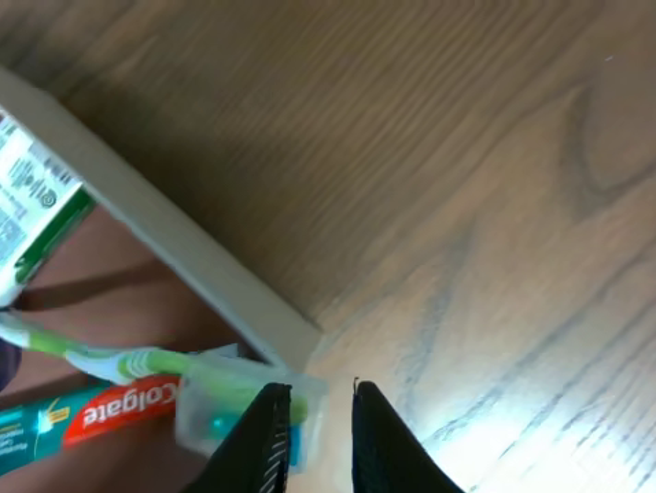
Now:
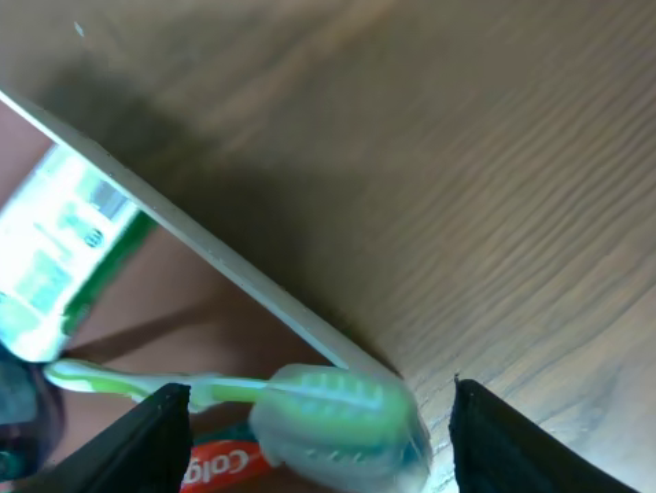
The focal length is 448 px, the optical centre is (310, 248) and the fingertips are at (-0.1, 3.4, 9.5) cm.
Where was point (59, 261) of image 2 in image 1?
[14, 217]
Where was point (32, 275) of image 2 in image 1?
out of view
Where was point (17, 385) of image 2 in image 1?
out of view
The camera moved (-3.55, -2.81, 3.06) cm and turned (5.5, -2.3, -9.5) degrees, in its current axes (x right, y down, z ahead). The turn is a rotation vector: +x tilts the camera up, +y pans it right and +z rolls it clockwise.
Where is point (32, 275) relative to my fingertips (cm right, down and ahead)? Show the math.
In image 1: out of view, so can't triangulate
Depth by eye ≈ 18.5 cm
Right of the camera = (x - centre x) × depth / focal length = (32 - 310) × 18.5 / 448 = -11.5 cm
Down from the camera = (y - centre y) × depth / focal length = (275 - 248) × 18.5 / 448 = 1.1 cm
Offset = (right, down, depth) - fingertips = (-11.5, 1.1, 18.5) - (-0.1, 3.4, 9.5) = (-11.4, -2.3, 9.0) cm
Would closing now pinch that exact spot? no
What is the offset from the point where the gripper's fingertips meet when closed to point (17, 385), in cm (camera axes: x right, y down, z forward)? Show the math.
In image 1: out of view, so can't triangulate
Depth by eye ≈ 18.0 cm
Right of the camera ≈ -12.0 cm
Down from the camera ≈ 5.6 cm
Offset = (right, down, depth) - fingertips = (-12.0, 5.6, 18.0) - (-0.1, 3.4, 9.5) = (-11.9, 2.2, 8.5) cm
Would closing now pinch that exact spot? no
